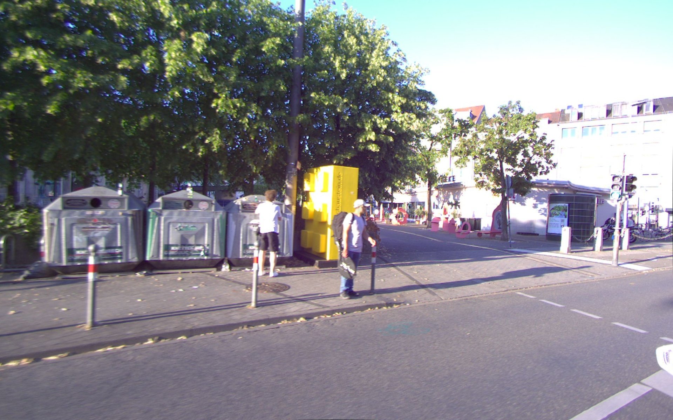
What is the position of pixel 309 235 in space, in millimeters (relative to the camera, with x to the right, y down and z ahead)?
(-785, 576, 9249)

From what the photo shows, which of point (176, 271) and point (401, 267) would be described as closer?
point (176, 271)

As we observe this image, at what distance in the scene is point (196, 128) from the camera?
7884mm

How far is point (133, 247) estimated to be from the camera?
661 centimetres

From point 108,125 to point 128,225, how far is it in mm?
3135

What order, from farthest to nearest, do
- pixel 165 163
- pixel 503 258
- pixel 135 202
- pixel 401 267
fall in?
pixel 503 258 > pixel 165 163 > pixel 401 267 > pixel 135 202

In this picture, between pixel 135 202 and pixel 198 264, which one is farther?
pixel 198 264

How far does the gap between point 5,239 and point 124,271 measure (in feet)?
8.49

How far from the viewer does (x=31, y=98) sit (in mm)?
6680

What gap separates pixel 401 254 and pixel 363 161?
303 cm

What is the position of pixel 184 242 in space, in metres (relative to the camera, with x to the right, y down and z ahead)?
(-3.13, 0.59, 7.00)

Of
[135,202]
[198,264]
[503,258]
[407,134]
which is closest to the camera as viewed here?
[135,202]

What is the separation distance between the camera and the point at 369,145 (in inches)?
367

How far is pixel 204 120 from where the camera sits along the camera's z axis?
7.78 m

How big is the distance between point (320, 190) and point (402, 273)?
9.41 ft

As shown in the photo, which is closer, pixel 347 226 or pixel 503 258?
pixel 347 226

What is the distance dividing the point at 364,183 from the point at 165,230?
18.1 feet

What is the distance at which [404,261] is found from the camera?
9498 mm

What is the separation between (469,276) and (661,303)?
3.34 meters

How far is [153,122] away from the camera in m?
7.66

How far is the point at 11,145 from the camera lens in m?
7.51

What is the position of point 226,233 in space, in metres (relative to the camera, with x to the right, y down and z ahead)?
(-2.42, 0.45, 7.45)

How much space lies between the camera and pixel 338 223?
20.0 ft
